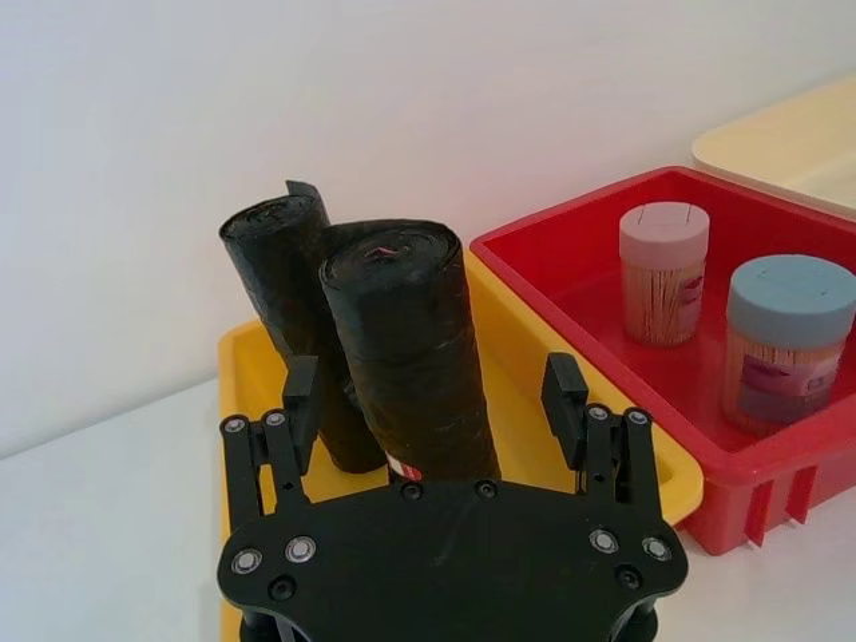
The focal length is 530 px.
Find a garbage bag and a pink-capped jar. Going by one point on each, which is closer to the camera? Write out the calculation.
Garbage bag: at (403, 336), depth ≈ 15.8 cm
Pink-capped jar: at (665, 268), depth ≈ 28.7 cm
Compare the depths: 15.8 < 28.7
Answer: garbage bag
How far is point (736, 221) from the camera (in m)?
0.340
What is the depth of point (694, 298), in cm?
30.1
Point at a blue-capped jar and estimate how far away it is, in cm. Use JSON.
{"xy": [789, 341], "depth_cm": 22.1}
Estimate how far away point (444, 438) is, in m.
0.186
